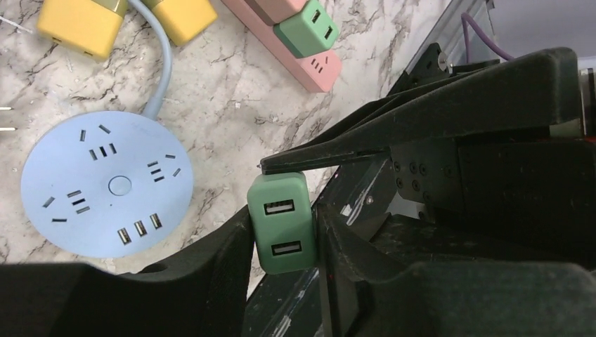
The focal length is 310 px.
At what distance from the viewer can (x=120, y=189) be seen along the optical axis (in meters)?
0.220

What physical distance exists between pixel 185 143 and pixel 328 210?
188 mm

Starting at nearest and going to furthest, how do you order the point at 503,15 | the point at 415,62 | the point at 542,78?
the point at 542,78, the point at 415,62, the point at 503,15

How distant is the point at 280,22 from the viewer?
10.46 inches

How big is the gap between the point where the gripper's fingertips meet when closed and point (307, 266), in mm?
30

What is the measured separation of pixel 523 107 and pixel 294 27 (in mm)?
213

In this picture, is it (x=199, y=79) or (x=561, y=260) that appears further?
(x=199, y=79)

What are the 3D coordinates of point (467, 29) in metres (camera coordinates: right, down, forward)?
(0.300, -0.258, 0.545)

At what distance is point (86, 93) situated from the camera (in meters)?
0.225

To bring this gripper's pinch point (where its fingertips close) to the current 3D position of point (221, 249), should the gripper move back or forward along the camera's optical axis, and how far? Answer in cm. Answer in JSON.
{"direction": "back", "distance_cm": 6.1}

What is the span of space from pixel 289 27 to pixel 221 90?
0.279ft

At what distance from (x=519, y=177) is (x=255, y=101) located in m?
0.249

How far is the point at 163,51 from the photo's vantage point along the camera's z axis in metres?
0.237

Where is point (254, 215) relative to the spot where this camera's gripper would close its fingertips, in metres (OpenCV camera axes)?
(-0.012, -0.001, -0.023)

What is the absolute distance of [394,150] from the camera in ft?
0.581

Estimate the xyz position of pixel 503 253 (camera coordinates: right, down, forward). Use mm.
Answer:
(73, 29, 109)

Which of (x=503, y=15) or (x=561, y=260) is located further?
(x=503, y=15)

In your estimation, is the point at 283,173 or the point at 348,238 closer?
the point at 348,238

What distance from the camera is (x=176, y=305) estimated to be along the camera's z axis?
0.174 feet

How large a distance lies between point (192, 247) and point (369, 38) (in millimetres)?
393

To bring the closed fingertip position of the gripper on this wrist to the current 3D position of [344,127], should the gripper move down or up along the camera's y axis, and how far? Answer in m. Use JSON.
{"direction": "up", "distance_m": 0.044}

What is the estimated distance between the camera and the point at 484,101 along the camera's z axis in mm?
99

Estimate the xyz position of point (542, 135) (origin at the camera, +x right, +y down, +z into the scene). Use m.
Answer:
(0.085, -0.013, 0.106)

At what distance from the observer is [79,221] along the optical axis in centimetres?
20.7

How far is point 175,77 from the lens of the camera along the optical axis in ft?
0.859

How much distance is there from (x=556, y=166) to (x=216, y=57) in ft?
0.872

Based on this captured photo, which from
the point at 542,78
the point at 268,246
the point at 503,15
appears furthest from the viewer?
the point at 503,15
